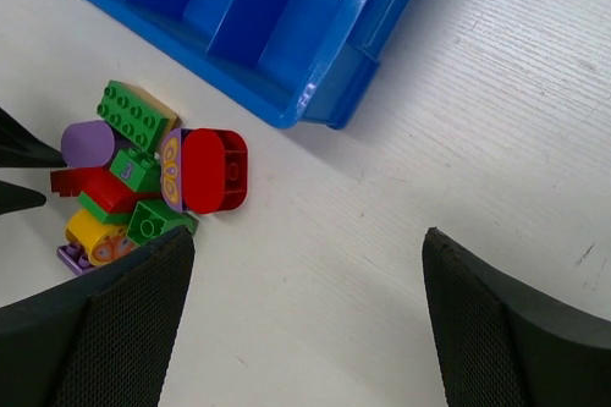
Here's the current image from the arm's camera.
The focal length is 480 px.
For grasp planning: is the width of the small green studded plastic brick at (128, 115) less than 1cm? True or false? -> false
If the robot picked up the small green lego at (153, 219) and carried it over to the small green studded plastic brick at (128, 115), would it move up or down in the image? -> up
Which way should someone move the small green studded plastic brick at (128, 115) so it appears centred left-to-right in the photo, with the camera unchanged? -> right
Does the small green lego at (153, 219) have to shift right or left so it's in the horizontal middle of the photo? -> right
